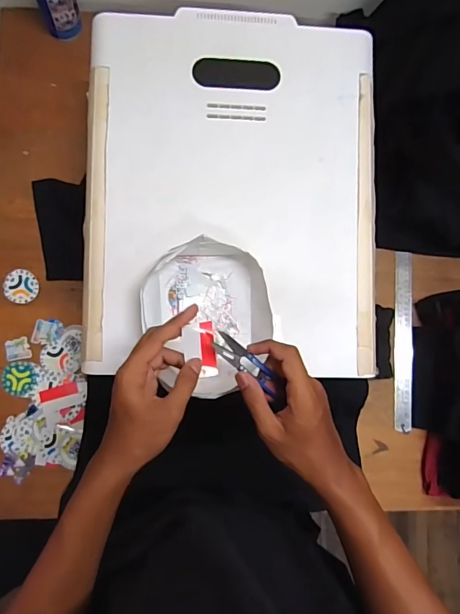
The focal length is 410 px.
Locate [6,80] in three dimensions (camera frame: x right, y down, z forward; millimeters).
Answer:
(-404, -404, 763)

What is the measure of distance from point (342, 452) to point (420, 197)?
47.1 centimetres

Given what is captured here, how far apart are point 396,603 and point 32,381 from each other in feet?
1.934

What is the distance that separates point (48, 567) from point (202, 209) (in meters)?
0.451

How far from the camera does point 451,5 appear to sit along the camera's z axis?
0.623m

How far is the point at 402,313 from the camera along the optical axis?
76.5cm

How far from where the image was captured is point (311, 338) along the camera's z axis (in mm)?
573

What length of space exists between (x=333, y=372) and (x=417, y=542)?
127.7 cm

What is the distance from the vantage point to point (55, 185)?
0.735m

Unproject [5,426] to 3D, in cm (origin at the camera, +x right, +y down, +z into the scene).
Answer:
(-36.9, 19.6, 64.6)

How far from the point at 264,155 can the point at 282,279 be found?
0.579 feet

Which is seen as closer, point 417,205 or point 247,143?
point 247,143

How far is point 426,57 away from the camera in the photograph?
66.0cm

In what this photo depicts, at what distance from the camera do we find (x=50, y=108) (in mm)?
768

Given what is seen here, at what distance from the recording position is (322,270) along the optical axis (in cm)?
58.6

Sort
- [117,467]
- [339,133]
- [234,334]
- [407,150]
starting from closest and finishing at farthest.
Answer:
[117,467] → [234,334] → [339,133] → [407,150]

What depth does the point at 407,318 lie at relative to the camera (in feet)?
2.489

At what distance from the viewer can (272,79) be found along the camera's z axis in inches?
24.39

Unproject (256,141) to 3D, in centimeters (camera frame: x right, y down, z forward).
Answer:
(3.5, -22.8, 60.3)

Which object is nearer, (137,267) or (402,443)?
(137,267)

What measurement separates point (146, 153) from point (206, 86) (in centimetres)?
12.8

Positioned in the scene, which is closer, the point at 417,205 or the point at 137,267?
the point at 137,267

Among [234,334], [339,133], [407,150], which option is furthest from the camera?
[407,150]
